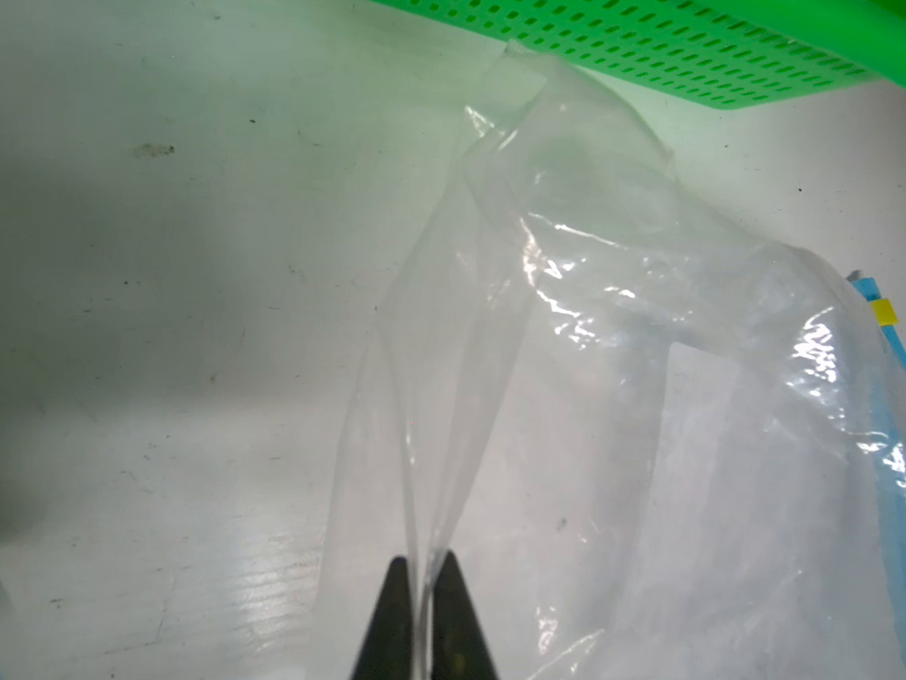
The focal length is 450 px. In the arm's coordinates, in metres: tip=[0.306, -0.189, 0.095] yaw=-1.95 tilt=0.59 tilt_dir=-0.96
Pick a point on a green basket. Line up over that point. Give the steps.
Green basket: pixel (665, 15)
Going straight down, the gripper lands at: (417, 573)
Offset right in the picture ≈ 0.092 m
Offset up in the picture ≈ 0.143 m
Picture right, in the arm's axes = (cos(yaw), sin(yaw)) = (cos(-1.95), sin(-1.95)) = (-0.370, -0.929)
Picture up, in the arm's axes = (-sin(yaw), cos(yaw)) = (0.929, -0.370)
Move = offset right × picture right + offset up × picture up = 0.092 × (-0.370, -0.929) + 0.143 × (0.929, -0.370) = (0.099, -0.138) m
Target = tip + move = (0.306, -0.189) + (0.099, -0.138) = (0.405, -0.327) m
Distance to move = √(0.099² + (-0.138)²) = 0.170 m
Lined up already (within 0.02 m)? 0.170 ≥ 0.02, so no
